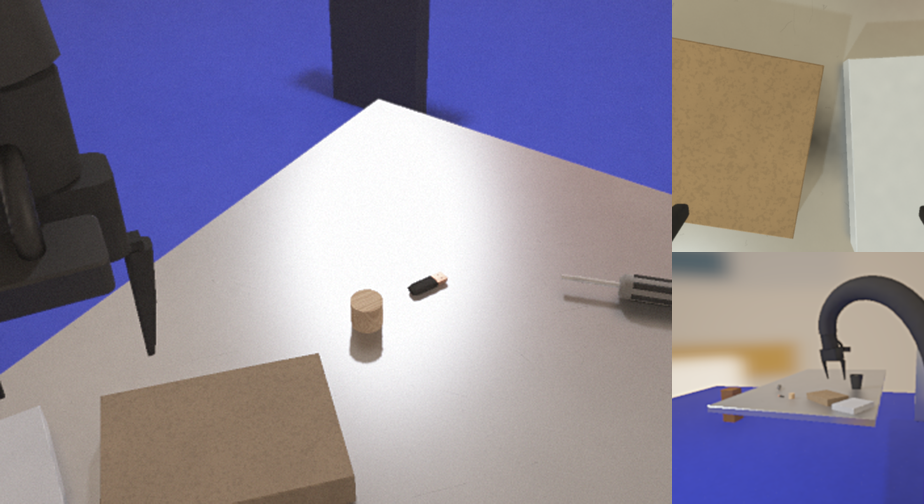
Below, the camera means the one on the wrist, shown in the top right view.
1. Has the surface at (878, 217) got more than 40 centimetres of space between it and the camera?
no
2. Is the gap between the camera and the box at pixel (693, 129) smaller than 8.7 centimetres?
no
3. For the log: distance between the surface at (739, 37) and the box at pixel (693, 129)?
approx. 7.6 centimetres
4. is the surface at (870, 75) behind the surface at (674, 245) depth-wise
no
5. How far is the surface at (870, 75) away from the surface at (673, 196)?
approx. 15.3 centimetres
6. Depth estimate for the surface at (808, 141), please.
approx. 19.1 centimetres
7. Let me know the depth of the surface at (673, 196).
approx. 19.3 centimetres
